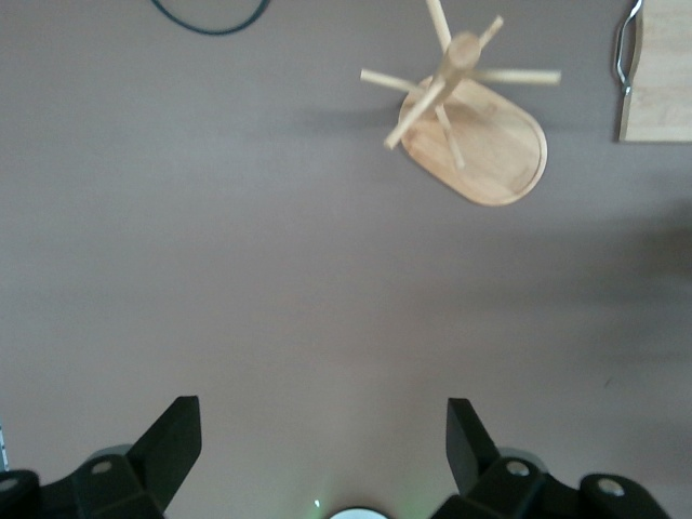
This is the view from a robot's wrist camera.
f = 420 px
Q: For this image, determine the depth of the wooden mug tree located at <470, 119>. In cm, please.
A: 57.9cm
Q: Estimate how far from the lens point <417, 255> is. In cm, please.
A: 63.1cm
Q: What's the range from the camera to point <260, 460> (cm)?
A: 72.4cm
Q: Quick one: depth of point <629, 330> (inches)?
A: 24.7in
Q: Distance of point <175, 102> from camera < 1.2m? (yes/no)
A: yes
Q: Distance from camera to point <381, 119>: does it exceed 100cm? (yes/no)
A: no
